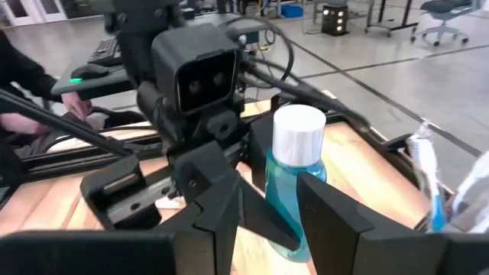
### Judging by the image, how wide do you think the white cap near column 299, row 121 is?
0.021 m

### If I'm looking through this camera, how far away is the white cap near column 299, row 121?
0.107 m

